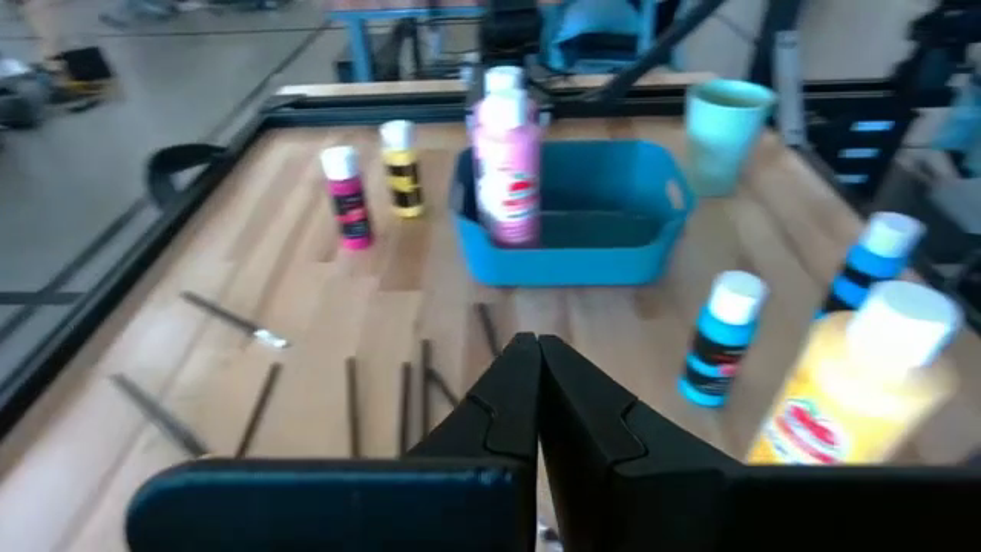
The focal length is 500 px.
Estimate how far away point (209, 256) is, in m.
0.50
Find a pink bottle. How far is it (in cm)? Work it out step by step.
Pixel: (339, 158)
Opposite edges: (337, 148), (356, 249)
Apparent size = sqrt((356 - 337)^2 + (249 - 148)^2) = 103 px
Real size: about 10.1 cm
Distance from the camera = focal length * real size / apparent size = 500 * 10.1 / 103 = 49.0 cm
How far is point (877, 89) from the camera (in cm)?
72.7
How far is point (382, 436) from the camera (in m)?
0.34
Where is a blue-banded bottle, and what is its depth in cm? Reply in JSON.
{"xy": [727, 322], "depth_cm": 29.8}
